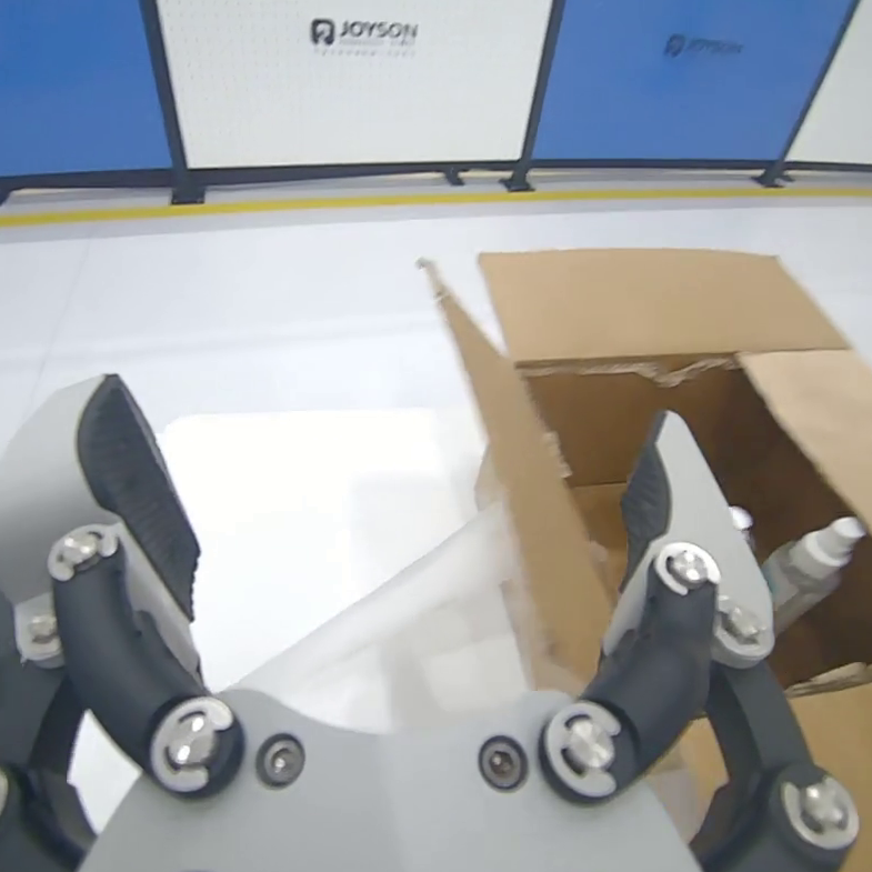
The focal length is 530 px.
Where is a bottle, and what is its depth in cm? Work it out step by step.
Position in the image: (804, 570)
Opposite edges: (790, 542), (830, 592)
Apparent size = sqrt((830 - 790)**2 + (592 - 542)**2) = 64 px
Real size ~ 4.1 cm
Depth = focal length * real size / apparent size = 530 * 4.1 / 64 = 34.0 cm
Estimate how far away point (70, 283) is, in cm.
169.6
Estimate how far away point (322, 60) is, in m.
1.922
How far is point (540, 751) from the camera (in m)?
0.058
